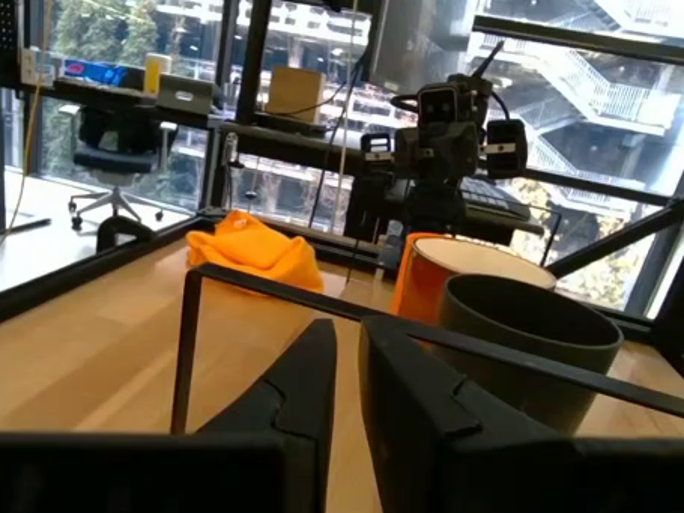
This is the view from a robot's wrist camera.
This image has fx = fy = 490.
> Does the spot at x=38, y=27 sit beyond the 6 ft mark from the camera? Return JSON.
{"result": true}
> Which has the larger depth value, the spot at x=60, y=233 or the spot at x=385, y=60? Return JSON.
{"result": "spot at x=60, y=233"}
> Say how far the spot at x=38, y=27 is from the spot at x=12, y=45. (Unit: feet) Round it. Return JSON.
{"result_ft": 4}
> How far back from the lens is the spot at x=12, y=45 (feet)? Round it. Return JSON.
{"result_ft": 7}
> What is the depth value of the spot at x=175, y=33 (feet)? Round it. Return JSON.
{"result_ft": 10}
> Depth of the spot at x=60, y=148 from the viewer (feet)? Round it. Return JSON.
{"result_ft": 12}
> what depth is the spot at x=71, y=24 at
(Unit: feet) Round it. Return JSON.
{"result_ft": 11}
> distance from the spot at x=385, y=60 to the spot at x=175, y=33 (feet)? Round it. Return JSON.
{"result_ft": 9}
